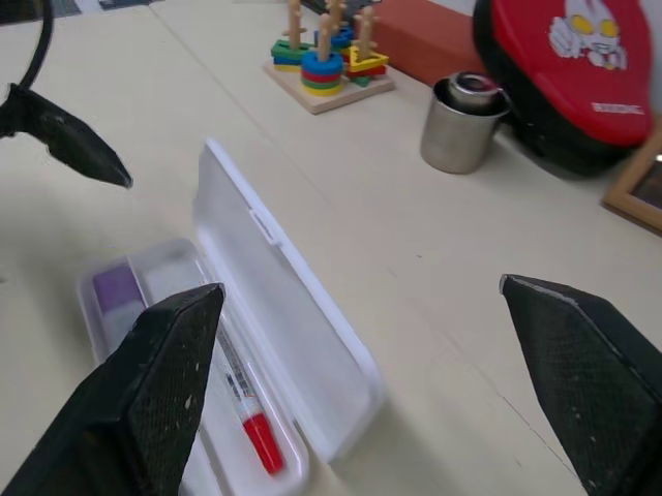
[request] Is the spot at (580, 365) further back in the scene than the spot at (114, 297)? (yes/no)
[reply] no
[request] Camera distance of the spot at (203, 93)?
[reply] Estimated at 498 mm.
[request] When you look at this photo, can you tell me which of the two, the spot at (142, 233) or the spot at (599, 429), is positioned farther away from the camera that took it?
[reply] It's the spot at (142, 233).
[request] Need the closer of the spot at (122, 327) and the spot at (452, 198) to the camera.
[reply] That's the spot at (122, 327).
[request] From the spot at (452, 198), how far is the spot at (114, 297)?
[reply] 322 mm
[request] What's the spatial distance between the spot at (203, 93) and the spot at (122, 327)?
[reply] The distance is about 332 mm.
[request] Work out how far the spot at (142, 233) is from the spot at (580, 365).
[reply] Looks like 344 mm.
